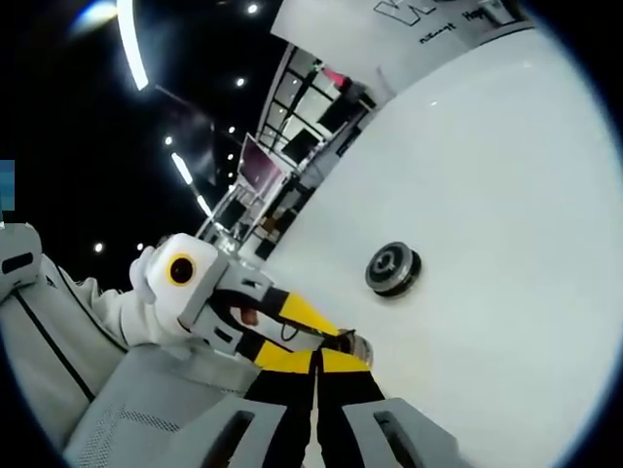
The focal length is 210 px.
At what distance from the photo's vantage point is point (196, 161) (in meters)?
0.846

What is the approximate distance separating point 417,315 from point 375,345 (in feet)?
0.118

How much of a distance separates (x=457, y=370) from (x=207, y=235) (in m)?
5.957

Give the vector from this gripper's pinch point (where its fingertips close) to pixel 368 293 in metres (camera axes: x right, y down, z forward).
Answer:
(0.043, -0.023, 0.045)

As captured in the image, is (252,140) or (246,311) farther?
(252,140)

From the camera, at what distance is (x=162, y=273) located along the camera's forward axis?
138 mm

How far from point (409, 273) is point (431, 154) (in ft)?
0.606

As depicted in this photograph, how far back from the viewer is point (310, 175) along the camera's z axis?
2398 mm

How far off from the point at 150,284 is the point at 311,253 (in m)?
0.256

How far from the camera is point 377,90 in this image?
65.48 inches

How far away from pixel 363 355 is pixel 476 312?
0.074 metres

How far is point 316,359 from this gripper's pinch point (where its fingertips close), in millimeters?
33

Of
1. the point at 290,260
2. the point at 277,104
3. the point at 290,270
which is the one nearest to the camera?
the point at 290,270

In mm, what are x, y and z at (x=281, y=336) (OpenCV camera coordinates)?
(-41, 112, 242)

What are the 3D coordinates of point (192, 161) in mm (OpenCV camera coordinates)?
(-634, -455, 867)

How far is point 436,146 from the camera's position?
0.214 meters

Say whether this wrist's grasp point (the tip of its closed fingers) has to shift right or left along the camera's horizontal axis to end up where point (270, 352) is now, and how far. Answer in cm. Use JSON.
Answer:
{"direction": "left", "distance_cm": 3.5}

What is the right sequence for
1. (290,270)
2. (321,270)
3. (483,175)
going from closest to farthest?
(483,175)
(321,270)
(290,270)

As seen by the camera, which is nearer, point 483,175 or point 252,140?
point 483,175

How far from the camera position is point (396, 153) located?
31.5cm

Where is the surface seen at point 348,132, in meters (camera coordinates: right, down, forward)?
(0.376, -1.281, 1.984)

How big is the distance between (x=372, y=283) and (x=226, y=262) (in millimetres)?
138

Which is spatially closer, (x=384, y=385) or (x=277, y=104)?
(x=384, y=385)

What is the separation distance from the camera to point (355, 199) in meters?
0.340

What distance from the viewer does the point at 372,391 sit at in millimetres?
61

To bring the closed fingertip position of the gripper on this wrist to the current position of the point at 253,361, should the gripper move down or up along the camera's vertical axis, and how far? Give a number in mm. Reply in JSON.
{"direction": "down", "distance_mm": 19}

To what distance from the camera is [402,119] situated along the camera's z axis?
0.423 metres
